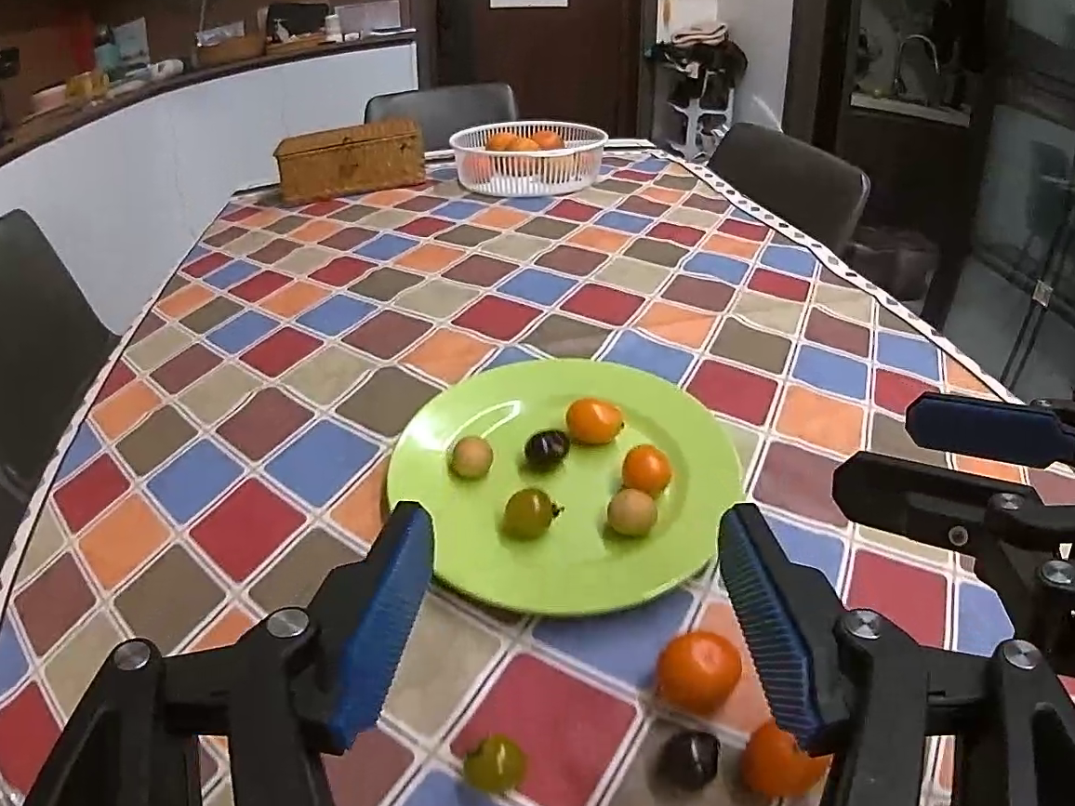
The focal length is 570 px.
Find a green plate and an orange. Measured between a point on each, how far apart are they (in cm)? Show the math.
Green plate: at (579, 568), depth ≈ 29.6 cm
Orange: at (698, 668), depth ≈ 22.5 cm
Offset in the image plane ≈ 5.8 cm
Depth offset = 29.6 − 22.5 = 7.1 cm
Total distance = √(offset in the image plane² + depth offset²) = √(5.8² + 7.1²) = 9.2 cm
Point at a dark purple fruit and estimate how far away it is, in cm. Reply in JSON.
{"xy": [687, 760], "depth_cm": 19.7}
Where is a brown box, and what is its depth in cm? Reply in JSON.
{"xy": [373, 156], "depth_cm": 85.9}
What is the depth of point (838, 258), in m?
0.68
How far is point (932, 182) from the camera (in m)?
2.15
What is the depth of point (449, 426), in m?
0.38
